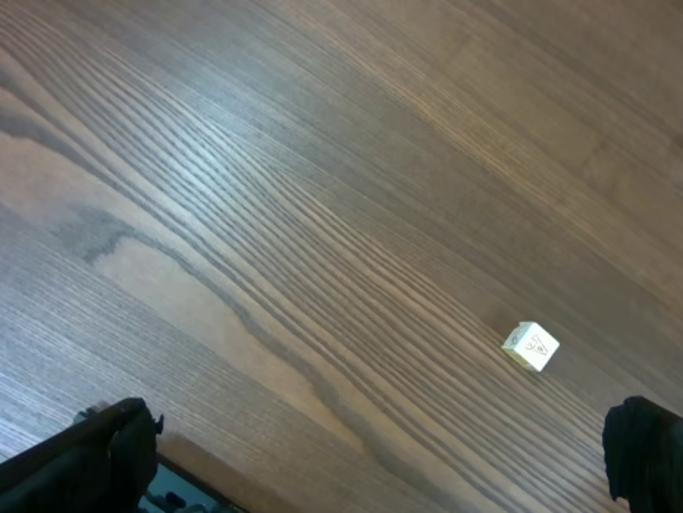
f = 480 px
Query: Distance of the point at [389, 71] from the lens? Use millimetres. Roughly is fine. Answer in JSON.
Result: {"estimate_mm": 435}
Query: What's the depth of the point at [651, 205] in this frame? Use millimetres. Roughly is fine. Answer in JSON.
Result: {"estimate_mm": 442}
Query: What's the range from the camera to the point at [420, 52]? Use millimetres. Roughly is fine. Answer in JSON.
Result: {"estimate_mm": 441}
